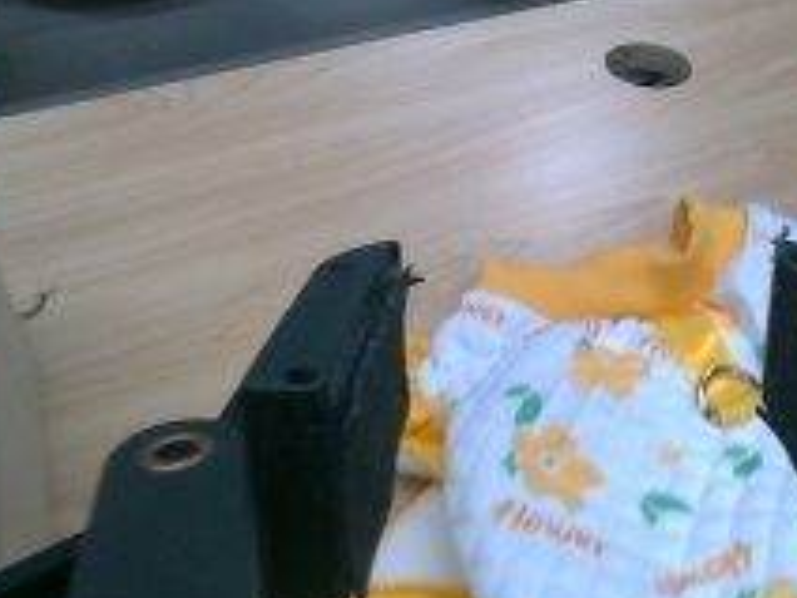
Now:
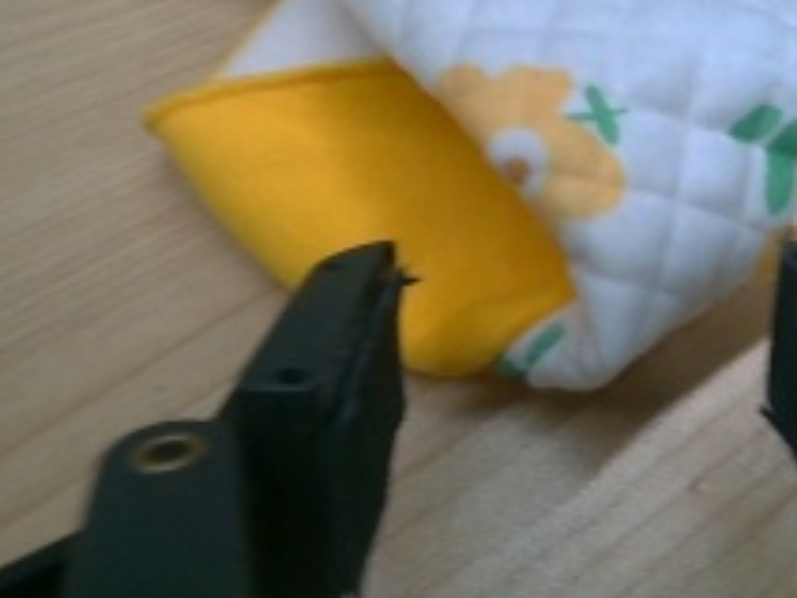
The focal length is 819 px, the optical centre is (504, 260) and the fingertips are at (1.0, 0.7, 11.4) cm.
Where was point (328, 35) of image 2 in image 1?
[441, 560]
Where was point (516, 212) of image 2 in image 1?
out of view
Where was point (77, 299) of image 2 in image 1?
out of view
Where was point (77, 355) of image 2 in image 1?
out of view
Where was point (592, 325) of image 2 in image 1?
out of view
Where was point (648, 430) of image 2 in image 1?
out of view
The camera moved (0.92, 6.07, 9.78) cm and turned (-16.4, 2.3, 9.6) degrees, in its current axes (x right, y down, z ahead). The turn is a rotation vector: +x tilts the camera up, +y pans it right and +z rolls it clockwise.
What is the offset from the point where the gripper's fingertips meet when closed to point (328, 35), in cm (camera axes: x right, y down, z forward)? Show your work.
Same point in image 1: (441, 560)
Lens distortion: small
Corrected for the turn = (441, 560) rotated by (16.4, -2.3, -9.6) degrees = (442, 323)
Shift in y = 323 - 35 = 288 px
Pixels from centre = 323 - 260 = 63 px
Depth = (focal length × move down - pixels from centre × move ahead) / shift = (819 × 6.07 - 63 × 9.78) / 288 = (4971.33 - 616.14) / 288 = 4355.19 / 288 = 15.1 cm
Right of the camera = (x - centre x) × depth / focal length = (328 - 504) × 15.1 / 819 = -3.2 cm
Down from the camera = (y - centre y) × depth / focal length = (35 - 260) × 15.1 / 819 = -4.1 cm
Offset = (right, down, depth) - fingertips = (-3.2, -4.1, 15.1) - (1.0, 0.7, 11.4) = (-4.2, -4.8, 3.7) cm
Would closing now pinch that exact spot? no
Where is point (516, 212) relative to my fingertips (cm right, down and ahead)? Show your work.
Same point in image 1: out of view, so can't triangulate
Depth ≈ 13.1 cm
Right of the camera = (x - centre x) × depth / focal length = (516 - 504) × 13.1 / 819 = 0.2 cm
Down from the camera = (y - centre y) × depth / focal length = (212 - 260) × 13.1 / 819 = -0.8 cm
Offset = (right, down, depth) - fingertips = (0.2, -0.8, 13.1) - (1.0, 0.7, 11.4) = (-0.8, -1.5, 1.7) cm
Would closing now pinch that exact spot? no
